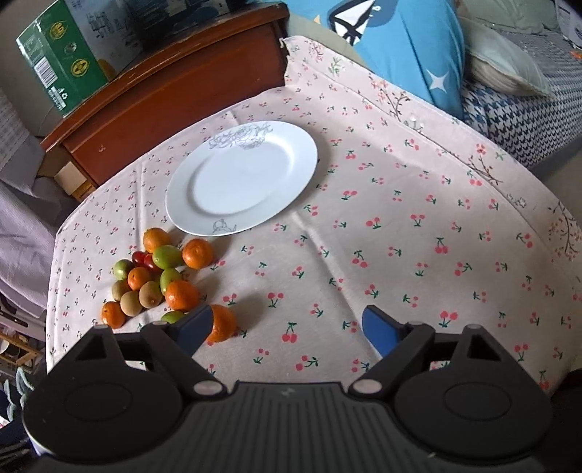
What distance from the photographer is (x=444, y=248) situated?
215 mm

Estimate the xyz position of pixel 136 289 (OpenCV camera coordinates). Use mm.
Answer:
(-169, 49, 266)

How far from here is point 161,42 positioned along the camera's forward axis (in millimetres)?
433

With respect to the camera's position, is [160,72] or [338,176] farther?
[160,72]

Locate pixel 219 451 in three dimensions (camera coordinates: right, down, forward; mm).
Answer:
(-12, 37, 37)

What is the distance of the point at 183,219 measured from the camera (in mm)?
306

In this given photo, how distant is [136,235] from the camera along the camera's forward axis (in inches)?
13.32

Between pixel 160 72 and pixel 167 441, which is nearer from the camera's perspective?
pixel 167 441

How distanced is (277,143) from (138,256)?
0.233 metres

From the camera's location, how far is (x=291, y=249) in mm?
259

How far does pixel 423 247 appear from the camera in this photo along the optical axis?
0.222 metres

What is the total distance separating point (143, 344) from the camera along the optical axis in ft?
0.256

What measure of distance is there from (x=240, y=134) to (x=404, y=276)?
304 millimetres

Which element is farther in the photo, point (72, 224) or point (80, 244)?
point (72, 224)

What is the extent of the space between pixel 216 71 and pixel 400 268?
1.386ft

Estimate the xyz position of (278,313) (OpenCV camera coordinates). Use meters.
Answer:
(-0.008, 0.059, 0.227)

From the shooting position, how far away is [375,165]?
28.9 cm

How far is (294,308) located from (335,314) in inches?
1.39

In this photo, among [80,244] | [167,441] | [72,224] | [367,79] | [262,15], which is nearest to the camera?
[167,441]

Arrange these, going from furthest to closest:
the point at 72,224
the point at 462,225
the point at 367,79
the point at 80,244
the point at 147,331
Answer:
the point at 72,224 → the point at 80,244 → the point at 367,79 → the point at 462,225 → the point at 147,331

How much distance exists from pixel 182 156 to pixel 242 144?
113 millimetres

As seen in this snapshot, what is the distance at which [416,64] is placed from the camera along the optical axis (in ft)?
0.622

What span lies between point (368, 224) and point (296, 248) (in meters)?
0.073
